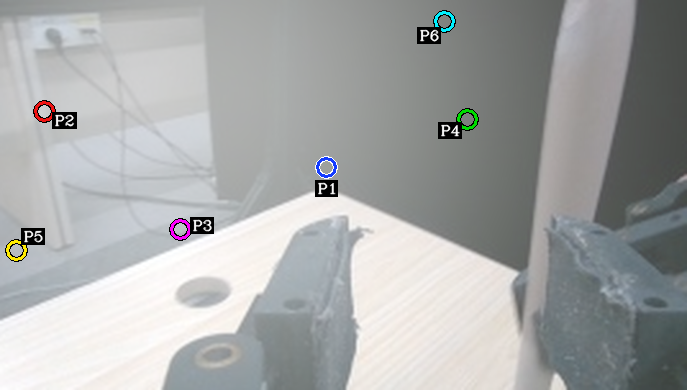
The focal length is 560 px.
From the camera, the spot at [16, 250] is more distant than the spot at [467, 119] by 0.47 m.
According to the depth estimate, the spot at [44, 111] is 1.53 m from the camera.
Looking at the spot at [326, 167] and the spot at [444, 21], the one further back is the spot at [326, 167].
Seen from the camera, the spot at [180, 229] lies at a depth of 1.81 m.
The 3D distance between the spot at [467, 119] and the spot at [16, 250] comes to 1.34 m.
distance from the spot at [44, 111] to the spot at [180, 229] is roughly 0.50 m
